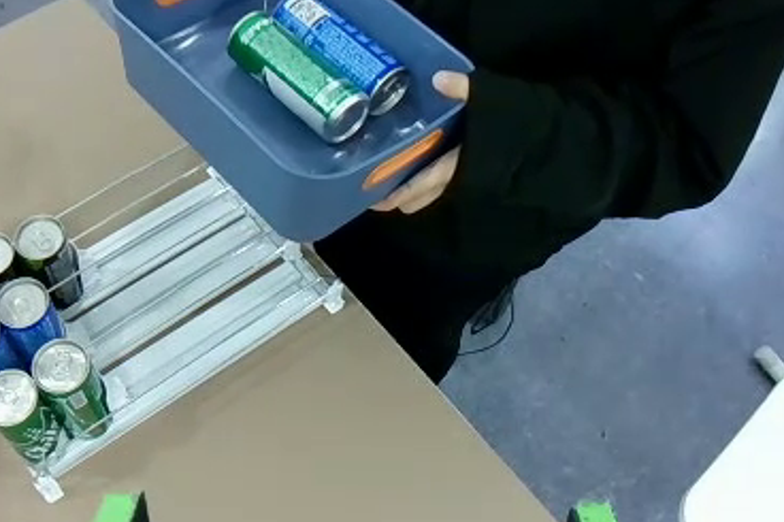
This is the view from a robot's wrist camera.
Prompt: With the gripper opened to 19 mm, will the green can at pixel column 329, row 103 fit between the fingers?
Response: No

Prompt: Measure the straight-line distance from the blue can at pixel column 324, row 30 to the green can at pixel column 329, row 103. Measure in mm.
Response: 77 mm

